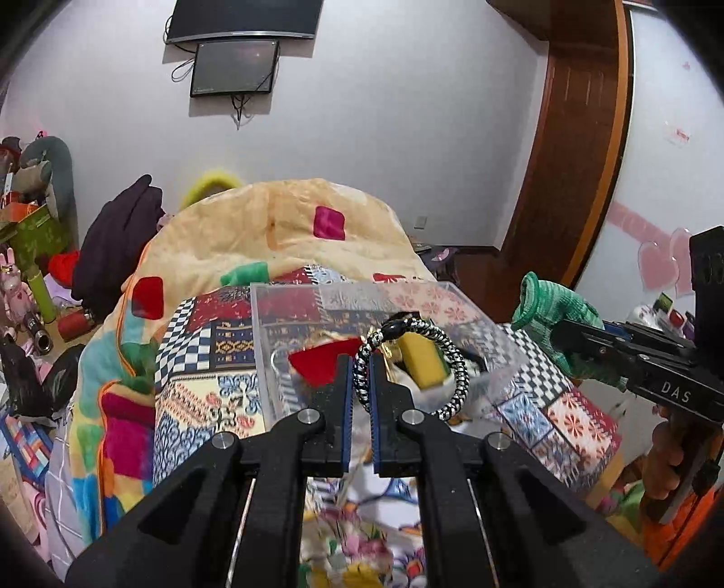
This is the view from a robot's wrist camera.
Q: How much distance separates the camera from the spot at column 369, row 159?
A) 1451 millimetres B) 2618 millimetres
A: A)
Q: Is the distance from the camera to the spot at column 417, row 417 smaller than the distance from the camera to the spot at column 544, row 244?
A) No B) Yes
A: B)
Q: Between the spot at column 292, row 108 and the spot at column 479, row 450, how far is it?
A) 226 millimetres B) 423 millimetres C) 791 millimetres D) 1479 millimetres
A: D)
